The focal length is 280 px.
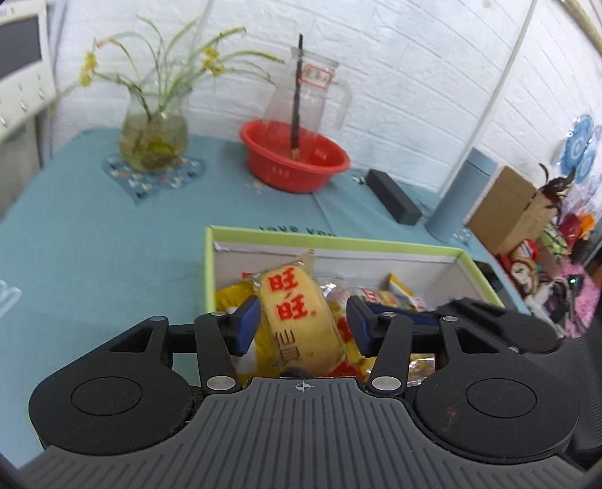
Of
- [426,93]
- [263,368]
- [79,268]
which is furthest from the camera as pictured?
[426,93]

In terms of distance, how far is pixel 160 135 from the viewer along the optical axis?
0.34 m

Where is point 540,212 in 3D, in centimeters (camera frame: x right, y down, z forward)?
(73.5, -7.3, 65.3)

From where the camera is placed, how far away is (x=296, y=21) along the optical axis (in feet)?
1.25

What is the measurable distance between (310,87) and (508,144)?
26.14 inches

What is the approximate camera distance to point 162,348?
72 millimetres

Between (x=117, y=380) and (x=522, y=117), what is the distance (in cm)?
95.9

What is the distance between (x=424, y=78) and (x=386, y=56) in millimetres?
106

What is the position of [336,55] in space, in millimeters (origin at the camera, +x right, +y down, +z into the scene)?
(55, -332, 439)

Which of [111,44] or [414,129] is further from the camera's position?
[414,129]

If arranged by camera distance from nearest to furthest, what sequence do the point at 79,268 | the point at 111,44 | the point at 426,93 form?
1. the point at 79,268
2. the point at 111,44
3. the point at 426,93

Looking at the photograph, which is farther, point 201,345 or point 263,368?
point 263,368

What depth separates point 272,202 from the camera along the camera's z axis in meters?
0.40

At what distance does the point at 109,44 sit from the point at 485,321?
0.62 meters

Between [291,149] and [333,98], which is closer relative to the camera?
[333,98]

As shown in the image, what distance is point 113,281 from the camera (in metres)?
0.22

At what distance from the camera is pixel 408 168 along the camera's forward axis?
0.65 meters

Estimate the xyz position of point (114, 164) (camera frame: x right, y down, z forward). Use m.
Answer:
(-0.290, -0.108, 0.342)

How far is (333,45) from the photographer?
0.42 metres

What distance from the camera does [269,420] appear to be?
4.9 cm

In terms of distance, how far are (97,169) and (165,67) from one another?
0.18m

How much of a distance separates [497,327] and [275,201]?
1.087ft

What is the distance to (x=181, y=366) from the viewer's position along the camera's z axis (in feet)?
0.61
